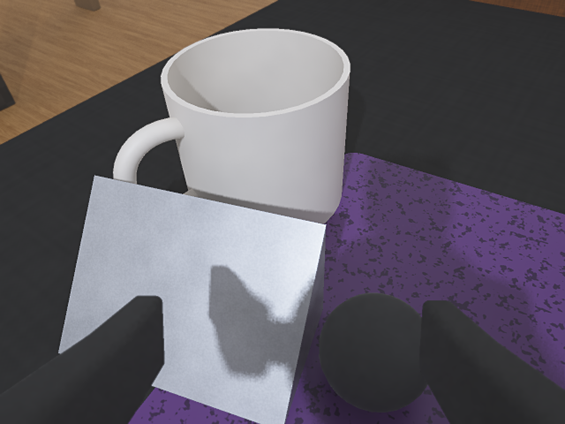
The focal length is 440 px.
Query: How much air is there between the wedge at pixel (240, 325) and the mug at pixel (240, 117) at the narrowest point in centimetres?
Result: About 0.3 cm.
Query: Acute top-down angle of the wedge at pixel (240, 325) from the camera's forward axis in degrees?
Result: About 68 degrees.
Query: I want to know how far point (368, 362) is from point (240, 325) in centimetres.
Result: About 5.3 cm.
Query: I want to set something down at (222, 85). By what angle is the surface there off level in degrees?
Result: About 90 degrees.
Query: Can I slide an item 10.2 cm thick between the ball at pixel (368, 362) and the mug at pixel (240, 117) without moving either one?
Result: No.
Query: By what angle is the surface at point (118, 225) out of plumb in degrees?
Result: About 46 degrees.
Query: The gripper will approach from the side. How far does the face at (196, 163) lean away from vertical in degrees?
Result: About 0 degrees.
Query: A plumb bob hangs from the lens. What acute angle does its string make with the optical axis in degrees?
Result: About 46 degrees.
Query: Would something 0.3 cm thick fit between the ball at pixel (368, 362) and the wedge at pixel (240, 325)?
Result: Yes.
